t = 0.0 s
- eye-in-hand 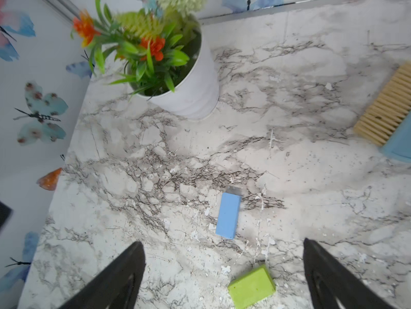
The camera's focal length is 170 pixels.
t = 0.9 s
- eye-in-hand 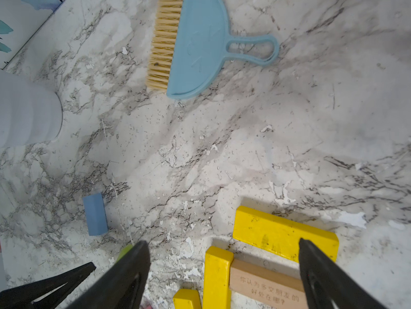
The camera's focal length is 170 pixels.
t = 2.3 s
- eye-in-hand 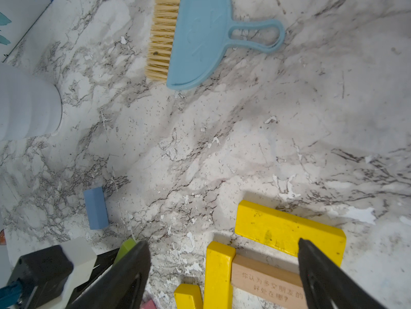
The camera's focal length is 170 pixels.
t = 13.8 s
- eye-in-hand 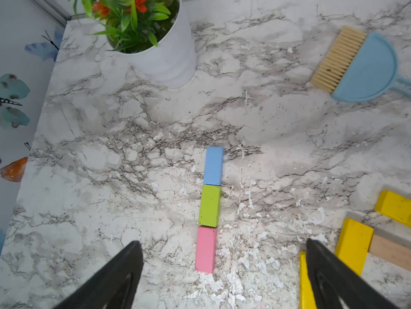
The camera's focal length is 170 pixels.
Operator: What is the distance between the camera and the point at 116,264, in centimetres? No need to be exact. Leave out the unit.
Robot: 8
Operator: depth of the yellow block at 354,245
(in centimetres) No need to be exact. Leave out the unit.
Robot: 22
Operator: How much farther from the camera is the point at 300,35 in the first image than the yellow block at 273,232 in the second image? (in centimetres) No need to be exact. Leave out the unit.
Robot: 13
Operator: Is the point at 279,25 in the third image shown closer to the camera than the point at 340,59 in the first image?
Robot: yes
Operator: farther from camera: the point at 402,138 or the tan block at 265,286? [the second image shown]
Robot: tan block at 265,286
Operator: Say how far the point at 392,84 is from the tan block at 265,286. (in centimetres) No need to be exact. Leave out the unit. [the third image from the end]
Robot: 20
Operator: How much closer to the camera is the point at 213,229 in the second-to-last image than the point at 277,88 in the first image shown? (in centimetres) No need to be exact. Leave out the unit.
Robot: 8
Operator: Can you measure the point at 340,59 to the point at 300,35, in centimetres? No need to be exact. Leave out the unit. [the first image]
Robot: 8
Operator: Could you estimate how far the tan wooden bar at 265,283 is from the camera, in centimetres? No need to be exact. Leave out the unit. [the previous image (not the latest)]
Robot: 16
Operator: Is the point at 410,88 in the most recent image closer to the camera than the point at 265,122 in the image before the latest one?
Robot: no
